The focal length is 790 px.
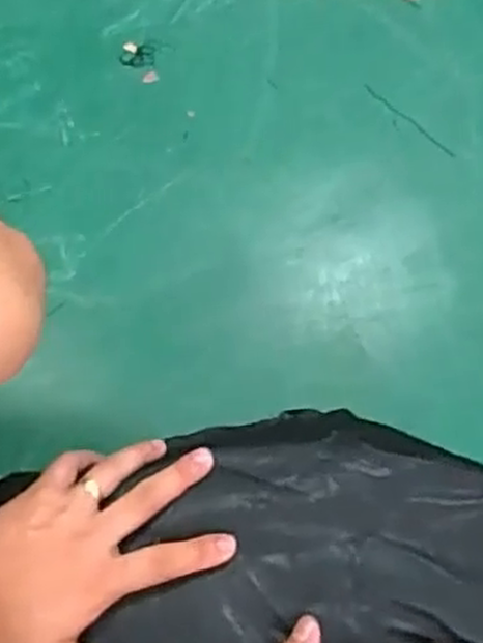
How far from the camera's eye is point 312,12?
100.7 centimetres

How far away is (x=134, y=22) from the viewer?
1008 millimetres

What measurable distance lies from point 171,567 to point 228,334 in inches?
14.25

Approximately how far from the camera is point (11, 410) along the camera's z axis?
0.831 meters

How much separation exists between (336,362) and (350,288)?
0.085 metres

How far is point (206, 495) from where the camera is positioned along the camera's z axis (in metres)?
0.568

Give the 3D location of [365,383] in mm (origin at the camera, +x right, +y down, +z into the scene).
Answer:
(130, 60, 871)

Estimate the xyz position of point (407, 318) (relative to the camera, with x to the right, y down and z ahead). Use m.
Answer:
(0.181, -0.009, 0.886)

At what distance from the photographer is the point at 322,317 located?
884 mm

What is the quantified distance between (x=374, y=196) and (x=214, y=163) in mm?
196

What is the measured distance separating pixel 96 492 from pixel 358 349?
401 millimetres

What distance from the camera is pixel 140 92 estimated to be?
0.972 metres

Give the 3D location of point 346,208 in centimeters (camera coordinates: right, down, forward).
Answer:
(12.2, -13.5, 91.7)

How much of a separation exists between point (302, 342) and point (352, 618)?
376 millimetres

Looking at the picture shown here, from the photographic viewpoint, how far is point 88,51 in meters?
0.991

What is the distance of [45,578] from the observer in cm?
52.6

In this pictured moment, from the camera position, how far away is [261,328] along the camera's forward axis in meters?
0.877
